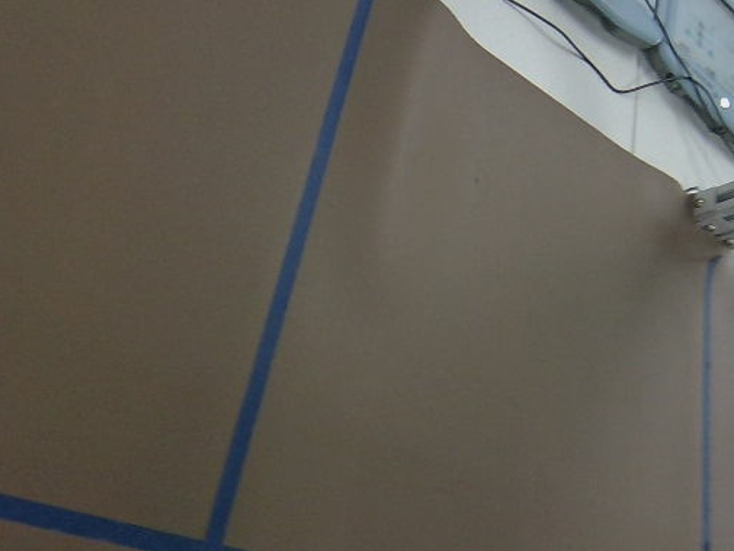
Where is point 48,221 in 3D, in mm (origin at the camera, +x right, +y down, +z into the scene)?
(-153, -26, 331)

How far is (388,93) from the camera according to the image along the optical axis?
1.528 feet

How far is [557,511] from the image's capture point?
17.95 inches

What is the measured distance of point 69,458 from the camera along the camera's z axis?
1.015ft

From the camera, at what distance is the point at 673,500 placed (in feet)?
1.713

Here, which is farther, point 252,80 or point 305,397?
point 252,80

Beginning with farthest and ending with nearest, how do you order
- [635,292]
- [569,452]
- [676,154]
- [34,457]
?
1. [676,154]
2. [635,292]
3. [569,452]
4. [34,457]

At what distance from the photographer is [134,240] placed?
13.77 inches

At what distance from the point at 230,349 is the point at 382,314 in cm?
10.1

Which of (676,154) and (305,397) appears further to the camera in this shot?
(676,154)

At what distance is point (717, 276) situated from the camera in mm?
632

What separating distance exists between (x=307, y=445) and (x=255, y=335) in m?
0.067

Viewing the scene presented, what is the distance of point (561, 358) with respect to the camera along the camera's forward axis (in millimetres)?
493

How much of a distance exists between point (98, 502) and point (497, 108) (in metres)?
0.386

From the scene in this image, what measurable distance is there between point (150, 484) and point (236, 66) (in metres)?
0.240

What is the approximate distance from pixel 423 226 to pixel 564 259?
13.5 centimetres

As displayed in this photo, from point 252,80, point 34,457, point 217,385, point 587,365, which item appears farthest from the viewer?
point 587,365

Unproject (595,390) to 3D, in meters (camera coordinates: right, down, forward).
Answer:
(0.173, 0.087, 0.504)

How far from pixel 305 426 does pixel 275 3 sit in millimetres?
263

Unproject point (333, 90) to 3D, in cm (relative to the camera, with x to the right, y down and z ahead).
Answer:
(-2.1, -11.9, 44.2)

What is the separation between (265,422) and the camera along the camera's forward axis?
0.363 m

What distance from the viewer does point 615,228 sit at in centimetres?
56.5

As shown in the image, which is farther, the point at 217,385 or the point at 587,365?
the point at 587,365
